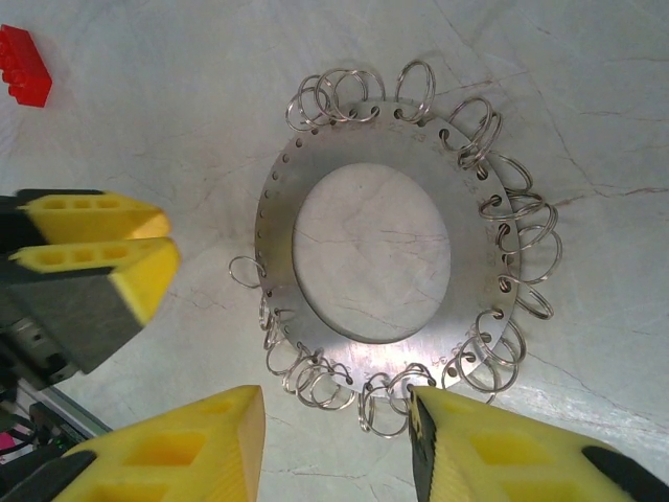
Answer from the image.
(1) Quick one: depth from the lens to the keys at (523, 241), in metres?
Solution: About 0.157 metres.
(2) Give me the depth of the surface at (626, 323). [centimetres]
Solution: Somewhere near 14.1 centimetres.
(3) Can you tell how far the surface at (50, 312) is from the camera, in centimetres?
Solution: Around 16.4 centimetres.
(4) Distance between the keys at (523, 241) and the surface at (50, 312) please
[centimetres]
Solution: approx 18.9 centimetres
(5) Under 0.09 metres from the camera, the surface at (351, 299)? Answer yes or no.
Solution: No.
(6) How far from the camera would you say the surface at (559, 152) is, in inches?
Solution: Roughly 5.8 inches.
